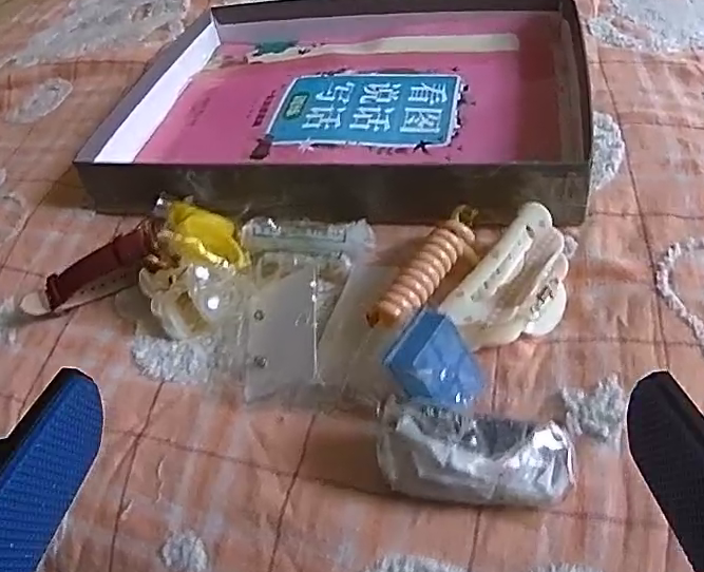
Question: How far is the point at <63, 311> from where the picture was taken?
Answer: Roughly 34.4 centimetres.

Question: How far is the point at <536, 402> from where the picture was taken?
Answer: Roughly 26.3 centimetres.

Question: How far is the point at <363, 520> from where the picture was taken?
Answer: Roughly 24.6 centimetres.

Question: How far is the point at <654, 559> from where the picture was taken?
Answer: Roughly 21.1 centimetres.

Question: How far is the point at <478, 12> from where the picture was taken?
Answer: Roughly 46.1 centimetres.

